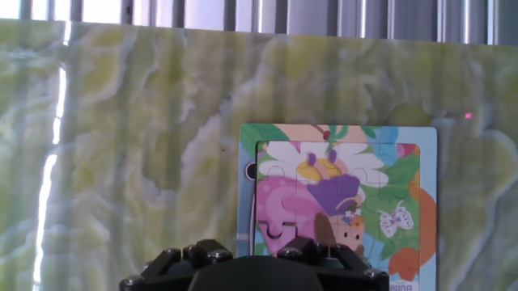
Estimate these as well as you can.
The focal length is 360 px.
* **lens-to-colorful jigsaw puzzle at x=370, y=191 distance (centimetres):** 27.0
